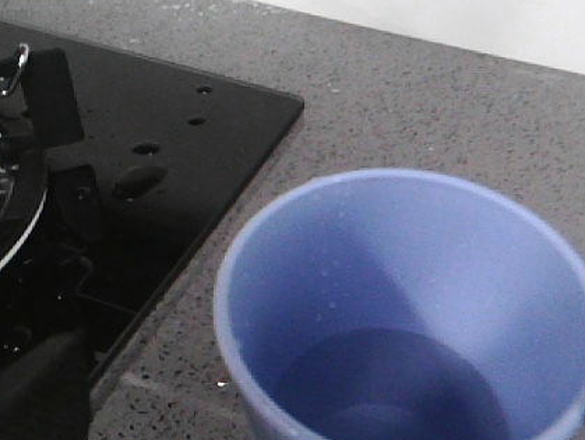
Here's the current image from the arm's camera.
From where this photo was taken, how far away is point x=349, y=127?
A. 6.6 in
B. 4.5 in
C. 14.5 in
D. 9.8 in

C.

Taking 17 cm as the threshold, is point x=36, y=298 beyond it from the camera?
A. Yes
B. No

A.

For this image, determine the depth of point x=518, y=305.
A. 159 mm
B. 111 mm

A.

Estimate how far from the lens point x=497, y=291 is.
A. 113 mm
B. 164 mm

B.

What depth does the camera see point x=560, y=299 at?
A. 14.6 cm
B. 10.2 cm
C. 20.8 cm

A.

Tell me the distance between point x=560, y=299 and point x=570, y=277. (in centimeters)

0.5 cm.

